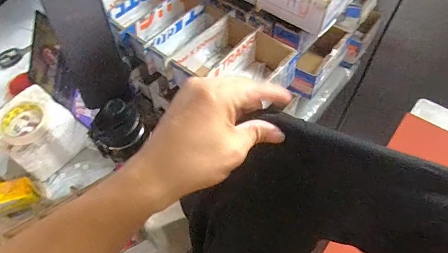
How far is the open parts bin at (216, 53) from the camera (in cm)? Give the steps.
Endpoints: (169, 80), (247, 23)
Actual span ~ 17.9 cm
Span in pixels = sqrt((247 - 169)**2 + (80 - 23)**2) = 97 px
Focal length ~ 320 px
Distance from the camera = focal length * actual span / span in pixels = 320 * 17.9 / 97 = 59.1 cm
